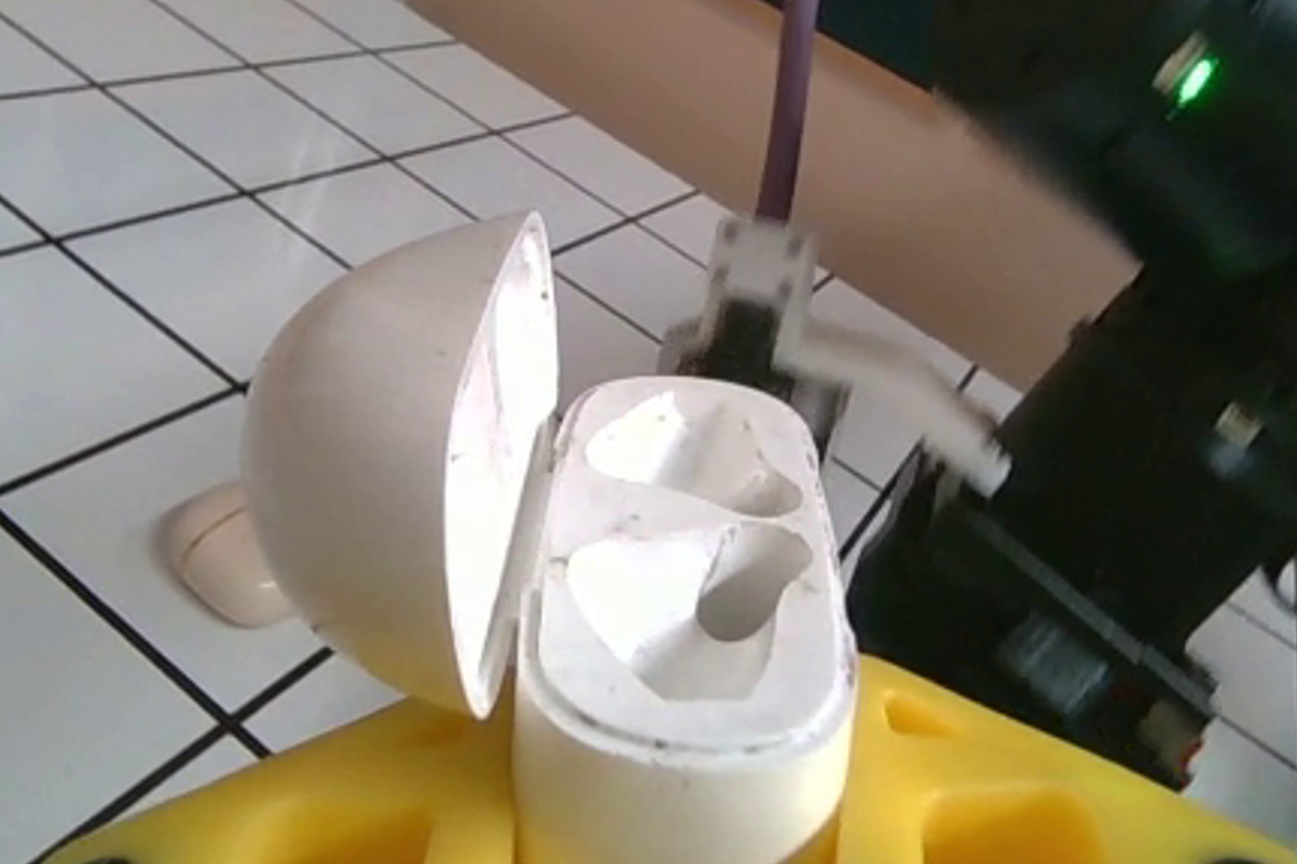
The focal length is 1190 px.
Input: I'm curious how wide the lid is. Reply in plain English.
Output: The real width of the lid is roughly 18 millimetres.
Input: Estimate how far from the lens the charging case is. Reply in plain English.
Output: The estimated depth of the charging case from the camera is 75 millimetres.
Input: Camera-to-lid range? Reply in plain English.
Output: The lid sits 68 millimetres from the camera.
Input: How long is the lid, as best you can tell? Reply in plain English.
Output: The real-world length of the lid comes to approximately 29 millimetres.
